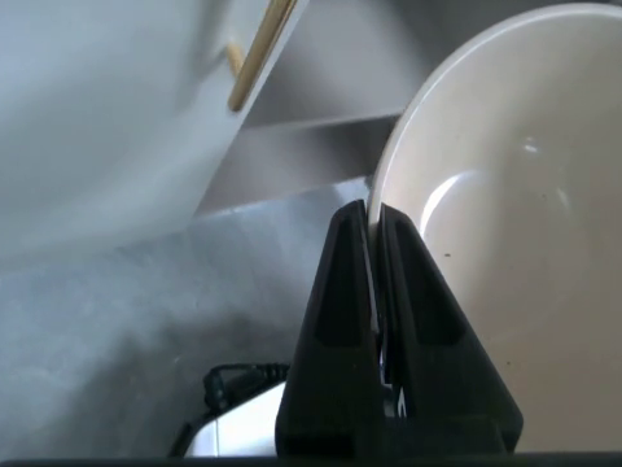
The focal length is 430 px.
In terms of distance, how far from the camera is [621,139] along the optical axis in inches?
5.96

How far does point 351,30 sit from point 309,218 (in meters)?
0.434

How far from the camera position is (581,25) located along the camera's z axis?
0.399 ft

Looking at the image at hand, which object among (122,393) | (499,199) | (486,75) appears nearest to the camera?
(486,75)

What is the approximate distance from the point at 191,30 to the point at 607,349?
9.73 inches

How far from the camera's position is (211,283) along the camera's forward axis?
0.803m

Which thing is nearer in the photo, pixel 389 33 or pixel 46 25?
pixel 46 25

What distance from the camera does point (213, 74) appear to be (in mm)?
280

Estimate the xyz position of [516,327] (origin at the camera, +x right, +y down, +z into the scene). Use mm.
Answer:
(87, 40, 170)

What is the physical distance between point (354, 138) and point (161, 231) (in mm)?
416

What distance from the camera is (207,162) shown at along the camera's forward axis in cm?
43.8

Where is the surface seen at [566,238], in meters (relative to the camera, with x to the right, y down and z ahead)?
(0.109, 0.002, 0.170)

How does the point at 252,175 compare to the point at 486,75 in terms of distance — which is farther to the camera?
the point at 252,175

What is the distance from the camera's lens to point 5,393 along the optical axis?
644 millimetres

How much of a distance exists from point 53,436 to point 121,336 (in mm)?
168

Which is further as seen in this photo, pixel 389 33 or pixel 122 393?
pixel 122 393

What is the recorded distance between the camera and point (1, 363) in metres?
0.651

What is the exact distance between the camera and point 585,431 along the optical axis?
0.140 meters

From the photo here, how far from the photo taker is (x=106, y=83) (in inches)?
9.62

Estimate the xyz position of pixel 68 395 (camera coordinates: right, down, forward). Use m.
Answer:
(-0.379, 0.253, 0.674)

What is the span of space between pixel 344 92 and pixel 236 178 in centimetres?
27.9

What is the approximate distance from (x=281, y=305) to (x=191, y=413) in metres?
0.250

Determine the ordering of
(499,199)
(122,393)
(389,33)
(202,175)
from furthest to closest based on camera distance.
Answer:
(122,393)
(389,33)
(202,175)
(499,199)
